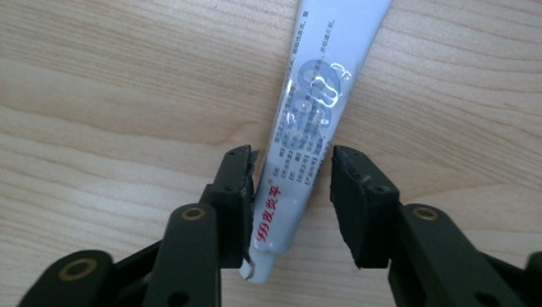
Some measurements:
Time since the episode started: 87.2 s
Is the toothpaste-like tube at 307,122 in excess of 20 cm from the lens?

Nope

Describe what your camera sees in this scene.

A white tube with dark and red printed text lies on a light wood-grain surface. Two black gripper fingers reach in from the bottom of the view, one on each side of the tube.

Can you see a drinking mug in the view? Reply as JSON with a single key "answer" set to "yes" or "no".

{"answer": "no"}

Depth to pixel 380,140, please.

11.3 cm

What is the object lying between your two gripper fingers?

It is a white squeeze tube with printed text on it.

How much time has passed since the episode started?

87.2 s

